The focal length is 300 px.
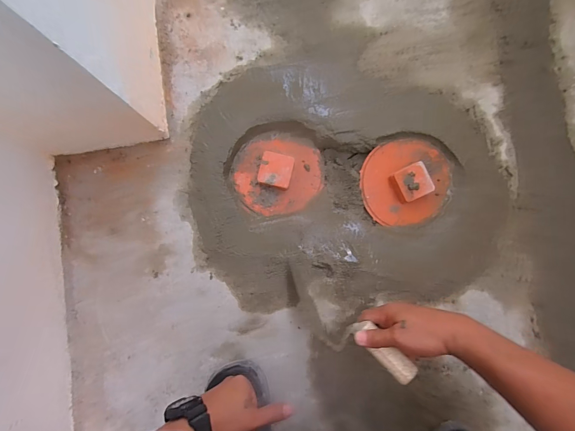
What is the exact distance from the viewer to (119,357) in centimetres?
51.1

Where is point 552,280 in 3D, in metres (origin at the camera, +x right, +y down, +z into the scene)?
(0.532, 0.131, 0.605)

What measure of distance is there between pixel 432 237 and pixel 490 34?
391mm

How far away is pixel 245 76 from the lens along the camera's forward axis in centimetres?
54.2

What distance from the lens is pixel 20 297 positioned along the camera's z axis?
17.73 inches

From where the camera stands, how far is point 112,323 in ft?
1.695

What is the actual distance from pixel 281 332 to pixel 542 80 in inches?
25.65

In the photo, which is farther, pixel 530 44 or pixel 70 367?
pixel 530 44

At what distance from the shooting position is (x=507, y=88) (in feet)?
1.800

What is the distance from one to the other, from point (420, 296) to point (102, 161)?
60.4 centimetres

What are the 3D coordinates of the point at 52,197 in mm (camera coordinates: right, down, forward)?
(-397, -31, 510)

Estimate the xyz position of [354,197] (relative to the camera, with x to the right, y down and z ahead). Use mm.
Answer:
(119, -31, 533)

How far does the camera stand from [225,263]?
51.8cm

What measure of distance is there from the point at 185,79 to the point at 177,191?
20.3 centimetres

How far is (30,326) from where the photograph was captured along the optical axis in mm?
459

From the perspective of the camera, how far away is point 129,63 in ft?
1.335

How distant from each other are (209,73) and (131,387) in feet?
1.841

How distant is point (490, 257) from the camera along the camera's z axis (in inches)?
21.09

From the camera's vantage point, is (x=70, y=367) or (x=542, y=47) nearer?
(x=70, y=367)

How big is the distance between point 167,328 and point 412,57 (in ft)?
2.123
